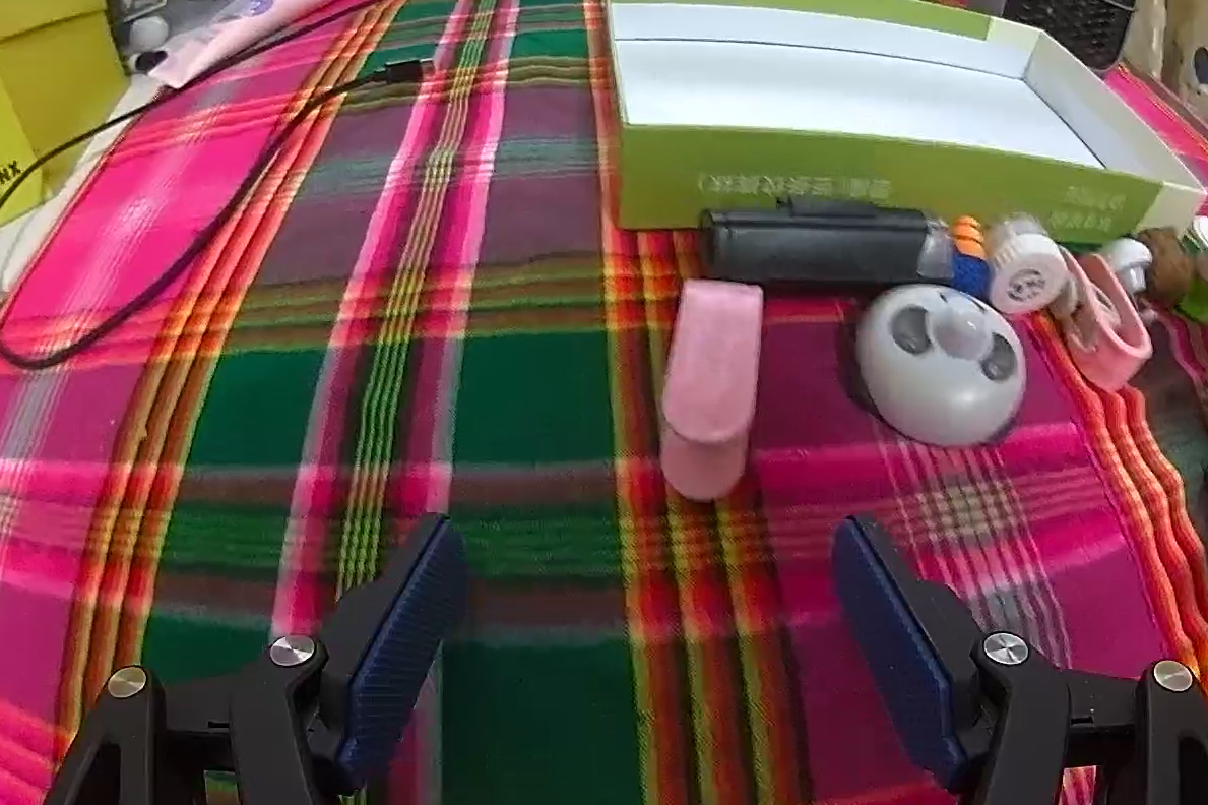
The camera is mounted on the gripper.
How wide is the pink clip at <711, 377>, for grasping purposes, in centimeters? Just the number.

1.8

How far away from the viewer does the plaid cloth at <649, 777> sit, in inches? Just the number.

3.7

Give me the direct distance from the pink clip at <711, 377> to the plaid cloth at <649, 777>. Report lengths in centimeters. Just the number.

7.7

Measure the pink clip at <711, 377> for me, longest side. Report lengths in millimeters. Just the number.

47

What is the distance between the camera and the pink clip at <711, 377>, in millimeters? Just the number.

121

